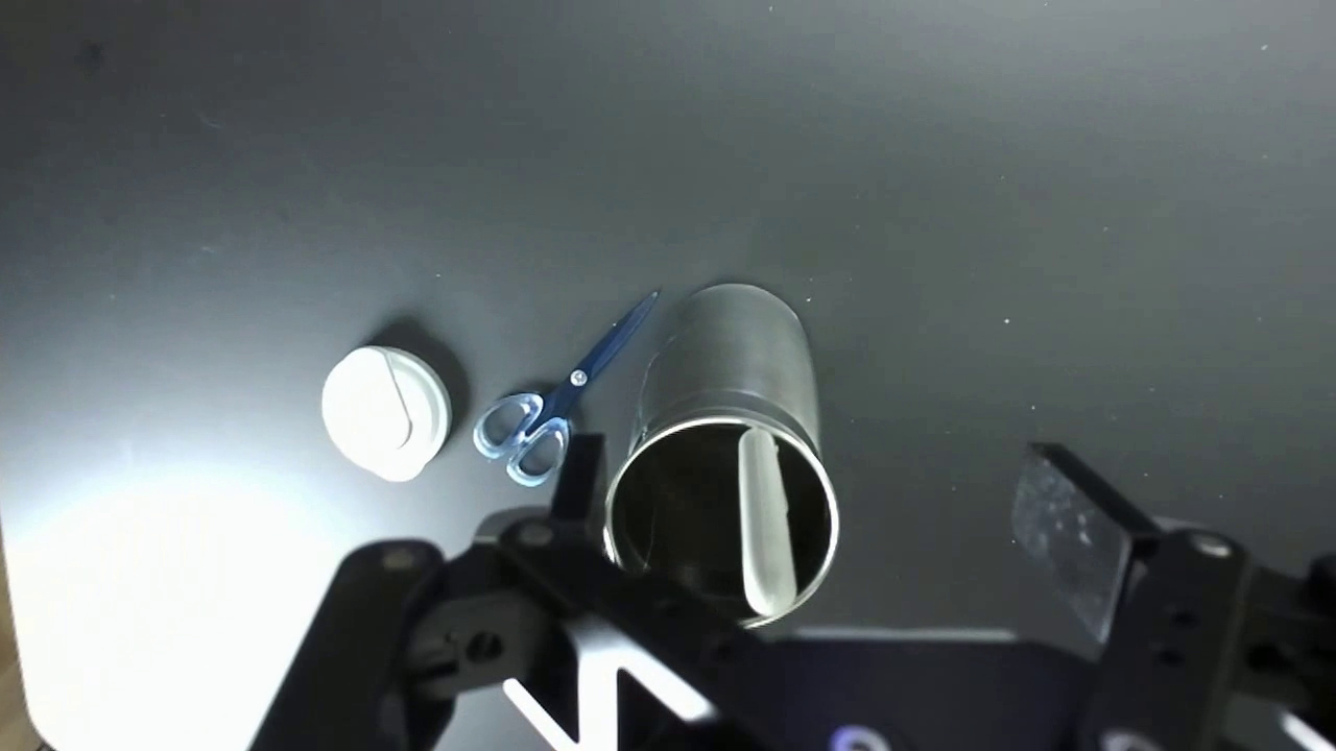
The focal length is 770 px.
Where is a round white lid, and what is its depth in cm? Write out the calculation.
Location: (382, 400)
Opposite edges: (336, 366), (434, 454)
Size in the image = sqrt((434 - 336)^2 + (454 - 366)^2) = 132 px
Real size ≈ 8.6 cm
Distance from the camera = focal length * real size / size in the image = 770 * 8.6 / 132 = 50.2 cm
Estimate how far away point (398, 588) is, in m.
0.10
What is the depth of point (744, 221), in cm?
47.0
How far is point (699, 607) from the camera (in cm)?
9.1
